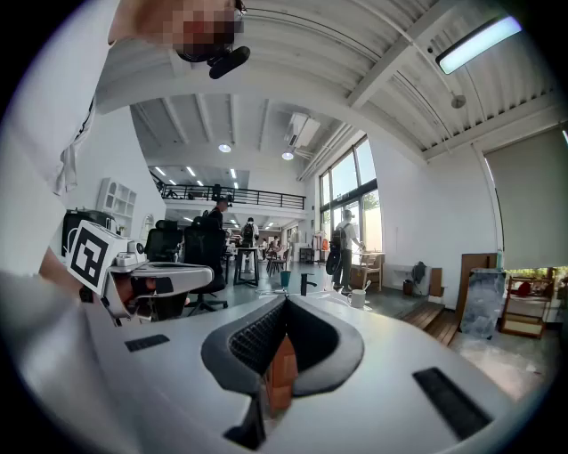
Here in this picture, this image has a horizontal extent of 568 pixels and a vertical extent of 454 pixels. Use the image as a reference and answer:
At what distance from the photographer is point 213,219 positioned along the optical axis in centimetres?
177.6

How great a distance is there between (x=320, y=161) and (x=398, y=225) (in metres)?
4.956

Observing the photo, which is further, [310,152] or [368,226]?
[310,152]

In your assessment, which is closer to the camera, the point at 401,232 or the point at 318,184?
the point at 401,232

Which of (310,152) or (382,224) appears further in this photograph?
(310,152)

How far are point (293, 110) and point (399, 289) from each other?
279.26 inches

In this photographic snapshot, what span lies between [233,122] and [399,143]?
263.49 inches

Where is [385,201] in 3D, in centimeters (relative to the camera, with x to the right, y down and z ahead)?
(260.2, -65.4, 290.6)

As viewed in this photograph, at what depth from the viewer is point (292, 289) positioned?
2655 millimetres

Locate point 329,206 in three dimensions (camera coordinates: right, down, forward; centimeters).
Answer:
(212.1, -97.2, 598.1)

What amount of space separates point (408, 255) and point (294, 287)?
2637mm

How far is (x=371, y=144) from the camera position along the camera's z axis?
10.795 feet

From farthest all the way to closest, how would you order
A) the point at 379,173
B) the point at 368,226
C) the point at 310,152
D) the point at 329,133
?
the point at 310,152, the point at 329,133, the point at 368,226, the point at 379,173

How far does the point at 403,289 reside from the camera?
1.943 m

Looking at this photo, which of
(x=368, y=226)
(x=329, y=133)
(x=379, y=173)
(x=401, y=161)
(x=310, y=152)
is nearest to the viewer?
(x=401, y=161)

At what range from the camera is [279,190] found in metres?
7.755

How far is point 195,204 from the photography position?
6453mm

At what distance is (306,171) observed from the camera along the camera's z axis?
713.3 centimetres

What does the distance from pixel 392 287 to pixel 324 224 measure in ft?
14.410

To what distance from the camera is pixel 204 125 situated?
5196 mm

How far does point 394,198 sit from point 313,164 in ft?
15.729

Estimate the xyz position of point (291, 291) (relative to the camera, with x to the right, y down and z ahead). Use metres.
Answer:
(0.150, 1.310, 2.561)

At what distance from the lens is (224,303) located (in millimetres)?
1574
